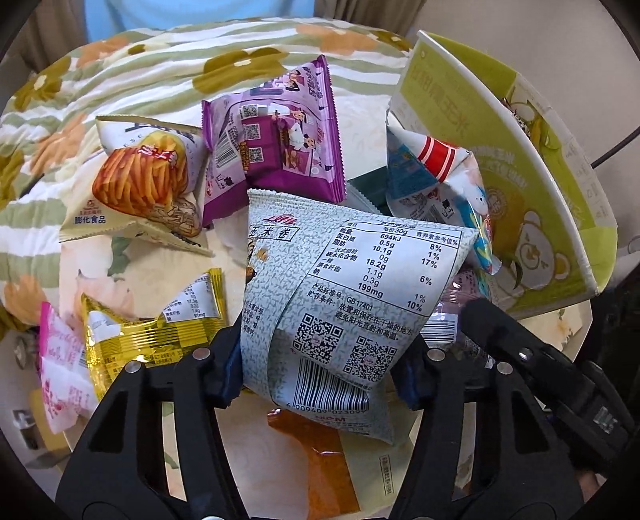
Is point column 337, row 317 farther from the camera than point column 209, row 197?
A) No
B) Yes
A
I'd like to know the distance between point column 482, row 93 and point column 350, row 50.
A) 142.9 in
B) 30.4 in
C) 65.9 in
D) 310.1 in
B
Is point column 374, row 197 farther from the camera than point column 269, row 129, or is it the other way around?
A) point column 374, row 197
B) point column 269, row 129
A
